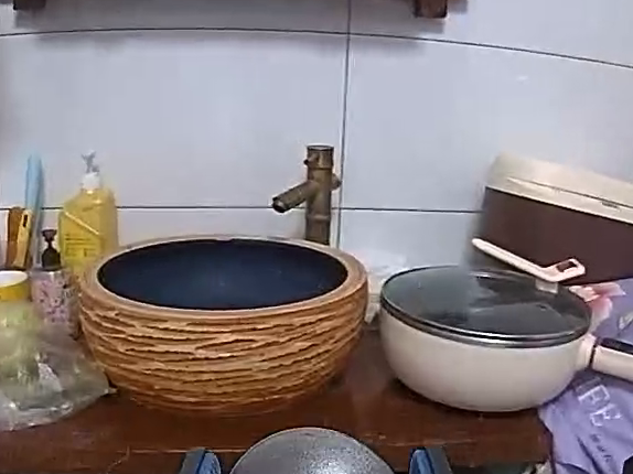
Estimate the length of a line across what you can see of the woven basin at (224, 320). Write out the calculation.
Real size ≈ 34.7 cm
Opposite edges: (79, 325), (362, 325)
Size in pixels = 362 - 79 = 283 px
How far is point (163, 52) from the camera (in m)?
1.03
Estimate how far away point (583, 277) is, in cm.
96.9
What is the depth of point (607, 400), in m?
0.81
